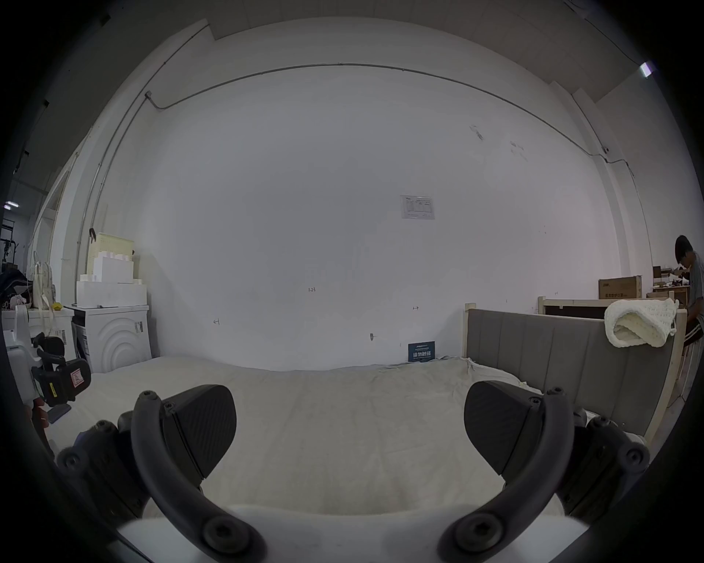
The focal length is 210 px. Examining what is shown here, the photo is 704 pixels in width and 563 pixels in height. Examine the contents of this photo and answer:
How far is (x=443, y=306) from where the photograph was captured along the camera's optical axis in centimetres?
122.4

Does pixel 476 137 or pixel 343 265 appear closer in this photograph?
pixel 343 265

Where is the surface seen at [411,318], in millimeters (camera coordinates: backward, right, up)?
(-1210, 358, -220)

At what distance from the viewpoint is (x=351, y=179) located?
4.049ft

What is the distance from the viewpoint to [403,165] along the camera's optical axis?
49.62 inches

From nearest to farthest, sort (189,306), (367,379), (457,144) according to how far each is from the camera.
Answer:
(367,379)
(189,306)
(457,144)

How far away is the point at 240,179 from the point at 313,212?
61.1cm

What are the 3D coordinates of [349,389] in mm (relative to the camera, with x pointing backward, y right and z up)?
(-838, -11, -472)

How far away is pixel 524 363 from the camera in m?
0.612

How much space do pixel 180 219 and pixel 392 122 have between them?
1.758 m

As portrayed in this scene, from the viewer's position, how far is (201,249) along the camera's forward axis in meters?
1.159

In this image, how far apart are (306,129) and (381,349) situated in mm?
1593

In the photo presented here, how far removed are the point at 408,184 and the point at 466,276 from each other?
717 millimetres

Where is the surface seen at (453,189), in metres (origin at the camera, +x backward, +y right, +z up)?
(-1.273, 0.710, 0.656)

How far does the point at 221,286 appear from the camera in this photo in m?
1.157

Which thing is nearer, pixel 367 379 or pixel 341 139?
pixel 367 379

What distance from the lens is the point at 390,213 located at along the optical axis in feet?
4.061

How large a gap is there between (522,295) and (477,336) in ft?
2.325

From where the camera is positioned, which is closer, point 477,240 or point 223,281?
point 223,281

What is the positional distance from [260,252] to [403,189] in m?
0.995

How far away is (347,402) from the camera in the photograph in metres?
0.722

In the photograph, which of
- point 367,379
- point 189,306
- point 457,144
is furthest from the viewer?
point 457,144

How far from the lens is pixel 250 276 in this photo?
3.842ft
